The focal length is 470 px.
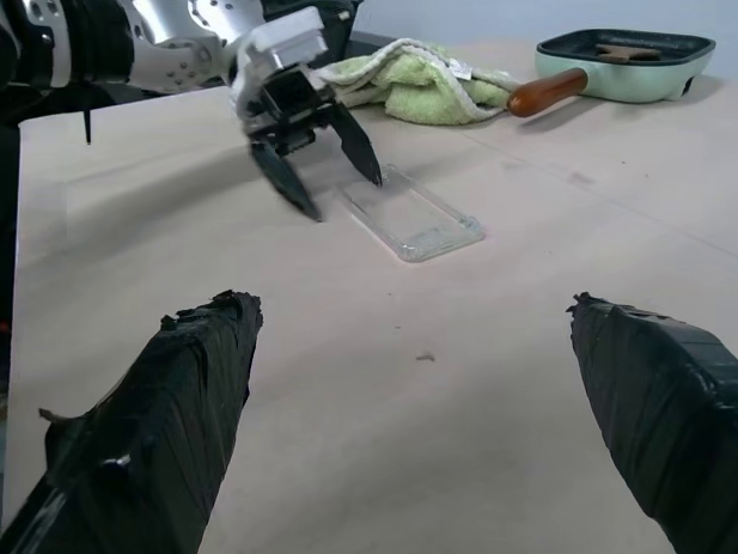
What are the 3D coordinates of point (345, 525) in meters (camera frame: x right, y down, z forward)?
(-0.008, 0.085, 0.161)

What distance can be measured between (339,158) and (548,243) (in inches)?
7.95

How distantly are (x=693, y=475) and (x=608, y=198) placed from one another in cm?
30.9

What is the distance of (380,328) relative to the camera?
0.239 meters

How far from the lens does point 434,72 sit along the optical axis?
1.391 feet

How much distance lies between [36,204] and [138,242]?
127 mm

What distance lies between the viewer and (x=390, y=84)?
1.497 ft

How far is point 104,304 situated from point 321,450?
0.163 m

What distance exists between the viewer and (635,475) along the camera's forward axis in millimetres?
76

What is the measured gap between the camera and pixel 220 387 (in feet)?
0.257

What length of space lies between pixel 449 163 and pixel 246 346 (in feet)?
1.087

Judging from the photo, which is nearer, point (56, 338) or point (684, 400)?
point (684, 400)

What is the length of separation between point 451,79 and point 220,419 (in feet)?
1.358

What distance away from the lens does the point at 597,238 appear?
0.962 ft

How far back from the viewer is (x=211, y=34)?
0.318 meters

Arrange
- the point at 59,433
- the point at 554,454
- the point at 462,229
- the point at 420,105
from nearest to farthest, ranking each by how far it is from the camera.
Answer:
the point at 59,433 → the point at 554,454 → the point at 462,229 → the point at 420,105

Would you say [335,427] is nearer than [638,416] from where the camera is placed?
No

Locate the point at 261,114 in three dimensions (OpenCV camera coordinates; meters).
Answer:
(-0.077, -0.116, 0.334)

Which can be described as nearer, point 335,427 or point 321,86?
point 335,427

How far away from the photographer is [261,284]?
27.3 cm

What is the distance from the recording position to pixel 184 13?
310 millimetres

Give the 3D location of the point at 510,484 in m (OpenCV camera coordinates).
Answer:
(0.051, 0.075, 0.169)

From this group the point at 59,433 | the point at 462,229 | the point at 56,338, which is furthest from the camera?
the point at 462,229
